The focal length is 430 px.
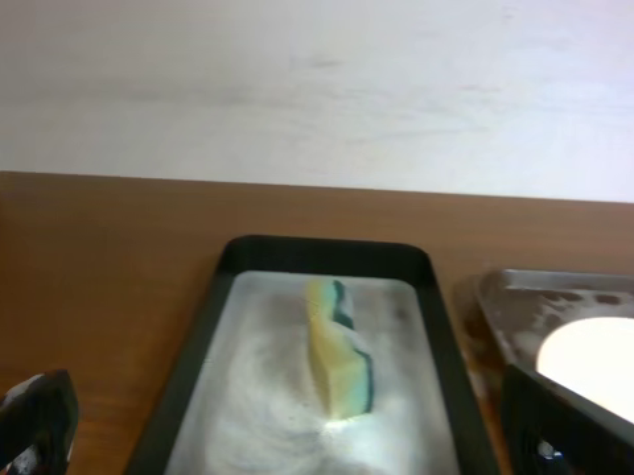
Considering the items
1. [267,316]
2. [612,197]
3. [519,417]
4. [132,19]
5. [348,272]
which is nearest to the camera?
[519,417]

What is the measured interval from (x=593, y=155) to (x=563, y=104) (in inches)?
3.37

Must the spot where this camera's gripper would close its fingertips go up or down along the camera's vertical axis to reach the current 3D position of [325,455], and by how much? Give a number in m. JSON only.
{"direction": "down", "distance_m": 0.098}

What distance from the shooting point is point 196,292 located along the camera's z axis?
0.400 meters

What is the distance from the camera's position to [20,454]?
0.242ft

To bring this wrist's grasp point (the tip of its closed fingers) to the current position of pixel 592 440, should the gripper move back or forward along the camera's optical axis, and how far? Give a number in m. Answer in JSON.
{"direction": "back", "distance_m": 0.025}

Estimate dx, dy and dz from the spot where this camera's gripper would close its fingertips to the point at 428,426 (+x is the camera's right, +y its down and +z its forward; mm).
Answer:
(79, 88, 185)

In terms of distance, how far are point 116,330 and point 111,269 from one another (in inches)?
3.86

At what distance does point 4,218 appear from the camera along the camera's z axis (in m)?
0.512

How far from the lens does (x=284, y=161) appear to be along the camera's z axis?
2.008 ft

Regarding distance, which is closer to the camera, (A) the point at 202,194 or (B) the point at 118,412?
(B) the point at 118,412

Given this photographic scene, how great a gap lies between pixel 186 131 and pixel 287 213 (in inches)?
7.61

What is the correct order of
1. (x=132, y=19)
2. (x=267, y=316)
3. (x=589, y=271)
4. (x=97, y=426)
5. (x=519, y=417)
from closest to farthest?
(x=519, y=417), (x=97, y=426), (x=267, y=316), (x=589, y=271), (x=132, y=19)

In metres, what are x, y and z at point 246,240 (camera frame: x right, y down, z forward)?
(-0.068, 0.003, 0.409)

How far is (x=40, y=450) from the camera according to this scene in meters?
0.079

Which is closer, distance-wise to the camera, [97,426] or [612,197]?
[97,426]

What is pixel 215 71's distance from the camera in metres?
0.556

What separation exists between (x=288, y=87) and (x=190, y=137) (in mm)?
158

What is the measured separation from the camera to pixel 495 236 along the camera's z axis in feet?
1.692

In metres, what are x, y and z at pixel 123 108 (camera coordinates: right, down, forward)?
(-0.272, -0.181, 0.585)

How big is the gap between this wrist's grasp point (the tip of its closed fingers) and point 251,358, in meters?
0.240

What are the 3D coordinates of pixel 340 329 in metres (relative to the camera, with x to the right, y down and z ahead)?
(0.015, 0.060, 0.282)

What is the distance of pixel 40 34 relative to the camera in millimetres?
544

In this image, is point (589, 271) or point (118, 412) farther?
point (589, 271)

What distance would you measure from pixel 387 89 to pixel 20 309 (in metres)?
0.479

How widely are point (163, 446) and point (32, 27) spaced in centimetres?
57.5

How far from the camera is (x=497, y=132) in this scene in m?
0.578
